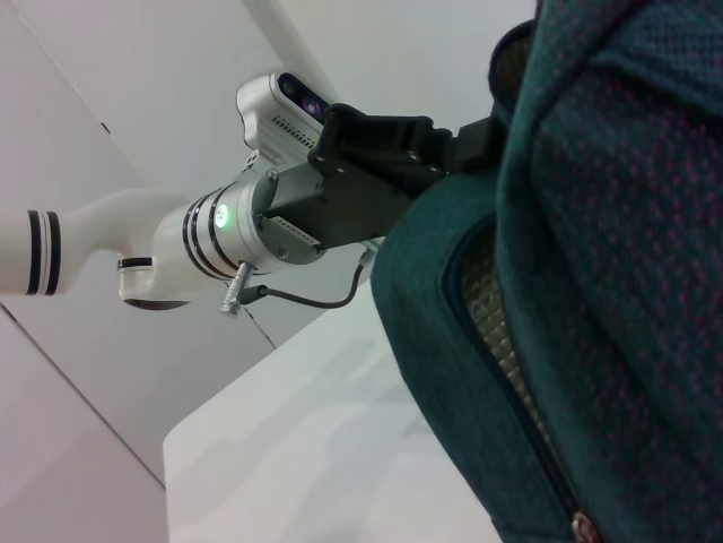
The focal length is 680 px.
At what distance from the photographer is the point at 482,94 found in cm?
82.5

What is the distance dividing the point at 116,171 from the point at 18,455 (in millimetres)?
577

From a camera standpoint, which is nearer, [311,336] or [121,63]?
[311,336]

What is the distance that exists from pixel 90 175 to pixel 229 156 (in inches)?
10.12

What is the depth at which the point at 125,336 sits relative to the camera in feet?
4.450

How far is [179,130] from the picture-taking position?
125.6cm

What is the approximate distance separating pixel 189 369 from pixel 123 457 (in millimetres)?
216

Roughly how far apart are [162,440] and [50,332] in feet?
1.016

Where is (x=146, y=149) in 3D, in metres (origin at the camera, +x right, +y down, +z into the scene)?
(-0.409, -0.228, 1.264)

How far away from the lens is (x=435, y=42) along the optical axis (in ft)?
2.751

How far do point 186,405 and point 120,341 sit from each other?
19.0cm

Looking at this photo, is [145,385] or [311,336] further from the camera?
[145,385]

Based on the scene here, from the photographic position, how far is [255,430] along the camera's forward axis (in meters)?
0.643

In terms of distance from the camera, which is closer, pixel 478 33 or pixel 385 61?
pixel 478 33

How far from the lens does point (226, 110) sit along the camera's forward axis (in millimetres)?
1246

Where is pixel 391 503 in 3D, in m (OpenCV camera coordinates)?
(0.014, 0.145, 0.433)

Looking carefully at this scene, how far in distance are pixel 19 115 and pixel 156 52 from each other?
271mm

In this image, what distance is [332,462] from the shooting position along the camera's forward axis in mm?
517

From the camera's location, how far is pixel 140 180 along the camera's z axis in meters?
1.276

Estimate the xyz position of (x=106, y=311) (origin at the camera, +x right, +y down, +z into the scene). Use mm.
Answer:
(-510, 73, 1338)

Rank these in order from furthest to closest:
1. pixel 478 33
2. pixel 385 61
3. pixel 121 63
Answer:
1. pixel 121 63
2. pixel 385 61
3. pixel 478 33

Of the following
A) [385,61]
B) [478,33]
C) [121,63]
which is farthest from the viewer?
[121,63]

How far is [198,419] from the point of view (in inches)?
29.64
